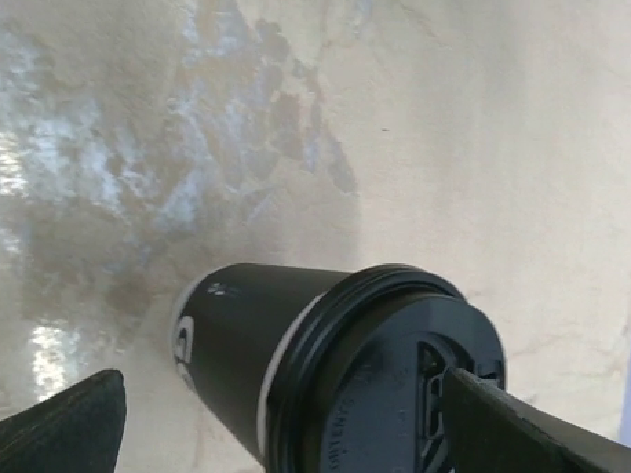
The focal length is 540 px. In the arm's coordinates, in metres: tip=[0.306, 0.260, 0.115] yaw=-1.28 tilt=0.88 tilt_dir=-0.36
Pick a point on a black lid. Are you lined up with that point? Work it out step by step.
Black lid: at (357, 448)
Where the gripper would land if lowered vertically: (282, 381)
Offset right in the picture ≈ 0.018 m
Offset up in the picture ≈ -0.020 m
Picture right, in the arm's axes = (cos(yaw), sin(yaw)) = (cos(-1.28), sin(-1.28)) = (0.287, -0.958)
Picture up, in the arm's axes = (-sin(yaw), cos(yaw)) = (0.958, 0.287)
Move = offset right · picture right + offset up · picture up = 0.018 · (0.287, -0.958) + (-0.020) · (0.958, 0.287) = (-0.014, -0.023) m
Target = tip + move = (0.306, 0.260) + (-0.014, -0.023) = (0.292, 0.237) m
Length of the move = √((-0.014)² + (-0.023)²) = 0.027 m
Lined up (within 0.02 m)? 0.027 ≥ 0.02, so no
